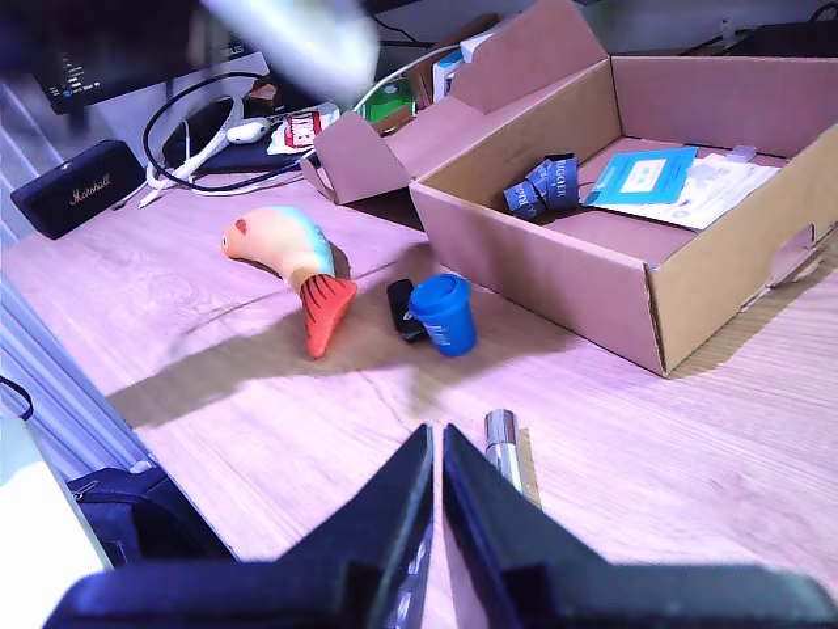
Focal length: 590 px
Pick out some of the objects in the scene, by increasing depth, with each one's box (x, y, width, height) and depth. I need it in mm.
- cardboard box: [407, 0, 431, 375]; 264 mm
- silver metal cylinder: [484, 409, 40, 85]; 288 mm
- blue cup: [409, 274, 68, 82]; 338 mm
- black plastic object: [386, 279, 42, 64]; 416 mm
- dark blue roll: [504, 153, 75, 67]; 423 mm
- blue packet: [585, 147, 113, 59]; 435 mm
- fish plush toy: [221, 207, 135, 151]; 472 mm
- black plastic object: [724, 18, 114, 40]; 504 mm
- red and white packet: [267, 102, 73, 53]; 797 mm
- white computer mouse: [227, 118, 44, 26]; 821 mm
- black Marshall speaker: [10, 140, 135, 98]; 838 mm
- black plastic object: [162, 98, 137, 76]; 925 mm

